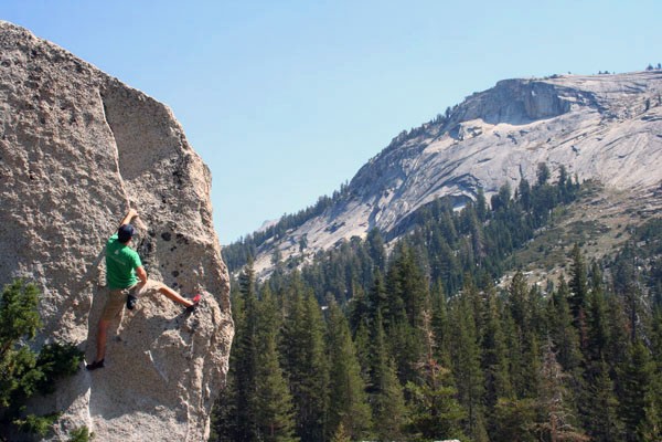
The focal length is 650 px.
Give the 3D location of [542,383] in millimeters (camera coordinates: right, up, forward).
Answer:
(13869, -10683, 42688)

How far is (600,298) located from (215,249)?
6593 cm

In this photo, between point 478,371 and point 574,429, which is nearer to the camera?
point 574,429

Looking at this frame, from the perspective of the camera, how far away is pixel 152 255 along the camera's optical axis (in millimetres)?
11055

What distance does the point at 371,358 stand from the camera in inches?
2379

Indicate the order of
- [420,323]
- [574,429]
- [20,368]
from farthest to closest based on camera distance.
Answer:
[420,323]
[574,429]
[20,368]

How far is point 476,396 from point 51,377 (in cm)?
5002

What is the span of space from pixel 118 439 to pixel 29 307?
8.15ft

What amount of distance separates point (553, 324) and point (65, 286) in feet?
210

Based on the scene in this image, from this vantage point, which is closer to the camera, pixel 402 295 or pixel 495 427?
pixel 495 427

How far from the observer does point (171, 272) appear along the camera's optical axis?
11180 millimetres

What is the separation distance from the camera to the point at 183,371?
35.8 ft

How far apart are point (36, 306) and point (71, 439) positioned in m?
2.01

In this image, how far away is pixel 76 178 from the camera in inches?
410

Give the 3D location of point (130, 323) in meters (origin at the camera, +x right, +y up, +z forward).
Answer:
(-3.25, -1.66, 10.55)

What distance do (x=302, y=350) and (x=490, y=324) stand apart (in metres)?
19.6

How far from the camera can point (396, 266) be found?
72.8 m

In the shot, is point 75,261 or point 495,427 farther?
point 495,427

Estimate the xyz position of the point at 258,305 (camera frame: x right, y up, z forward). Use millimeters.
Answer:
(-7216, -8428, 64938)

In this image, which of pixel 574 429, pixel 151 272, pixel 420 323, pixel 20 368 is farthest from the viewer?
pixel 420 323

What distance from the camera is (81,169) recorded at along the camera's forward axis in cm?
1046

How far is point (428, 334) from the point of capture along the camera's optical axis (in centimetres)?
3528

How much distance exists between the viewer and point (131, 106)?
11297mm
